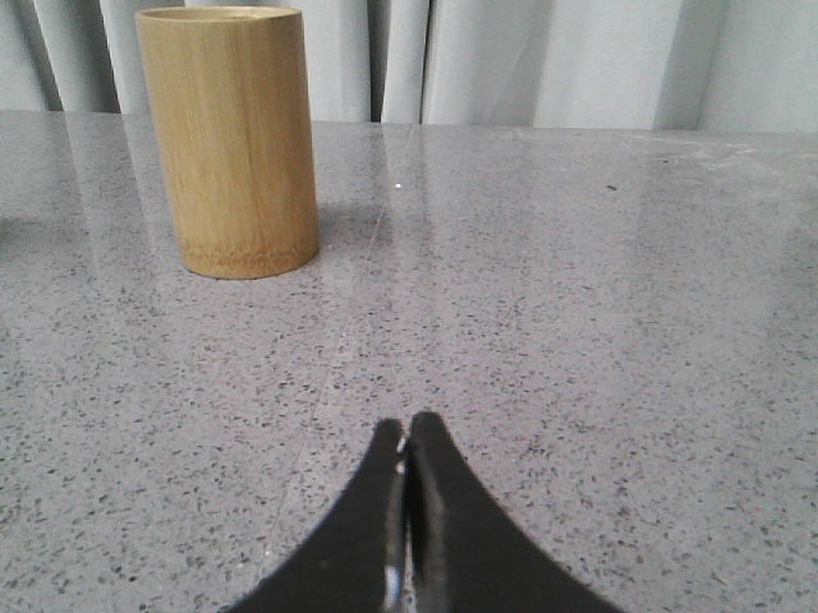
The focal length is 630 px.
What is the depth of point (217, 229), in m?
0.32
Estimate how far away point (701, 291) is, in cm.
32.7
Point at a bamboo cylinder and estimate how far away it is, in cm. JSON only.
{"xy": [229, 142], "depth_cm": 29.7}
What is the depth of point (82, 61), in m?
0.66
